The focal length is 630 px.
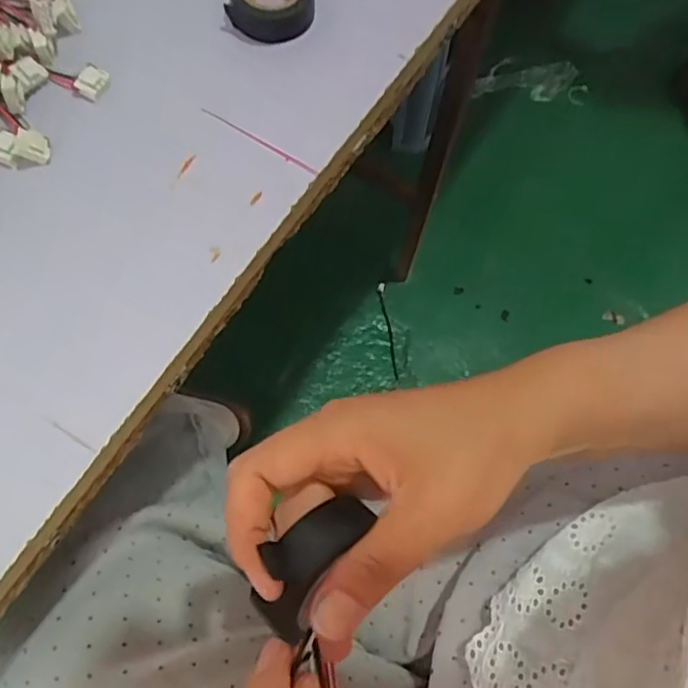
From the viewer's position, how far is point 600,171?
1568 millimetres

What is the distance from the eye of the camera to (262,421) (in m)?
1.25

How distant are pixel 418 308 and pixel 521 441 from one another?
3.285ft

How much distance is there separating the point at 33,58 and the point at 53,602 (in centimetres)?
32.6

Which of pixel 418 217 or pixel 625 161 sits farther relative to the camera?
pixel 625 161

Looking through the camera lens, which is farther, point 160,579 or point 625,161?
point 625,161

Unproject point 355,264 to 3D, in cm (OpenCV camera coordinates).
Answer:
(2.4, -16.2, 129.6)

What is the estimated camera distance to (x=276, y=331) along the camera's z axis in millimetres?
1284

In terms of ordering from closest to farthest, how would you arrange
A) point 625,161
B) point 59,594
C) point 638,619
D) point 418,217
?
point 638,619 < point 59,594 < point 418,217 < point 625,161

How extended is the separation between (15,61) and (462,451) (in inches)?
12.87

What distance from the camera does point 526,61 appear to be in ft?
5.34

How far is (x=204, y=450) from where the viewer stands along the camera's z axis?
629 mm

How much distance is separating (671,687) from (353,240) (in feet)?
3.44

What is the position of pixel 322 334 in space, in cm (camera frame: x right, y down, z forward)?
(-4.5, -2.1, 133.2)

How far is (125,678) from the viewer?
362mm

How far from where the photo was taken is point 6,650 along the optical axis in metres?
0.38

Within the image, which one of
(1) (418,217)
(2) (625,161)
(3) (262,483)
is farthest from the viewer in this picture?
(2) (625,161)

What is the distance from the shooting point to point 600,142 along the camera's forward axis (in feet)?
5.04

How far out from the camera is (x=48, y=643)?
36.8 centimetres

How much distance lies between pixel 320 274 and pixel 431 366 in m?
0.29

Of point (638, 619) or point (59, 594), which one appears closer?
point (638, 619)

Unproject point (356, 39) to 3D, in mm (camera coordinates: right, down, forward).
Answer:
(11, -277, 577)

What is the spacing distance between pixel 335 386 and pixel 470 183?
70.9cm
